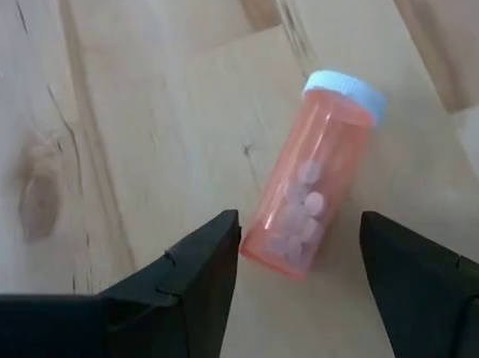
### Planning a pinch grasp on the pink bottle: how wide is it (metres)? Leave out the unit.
0.025

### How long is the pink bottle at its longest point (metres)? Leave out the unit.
0.065

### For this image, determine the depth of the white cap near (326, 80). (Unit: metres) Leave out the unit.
0.111

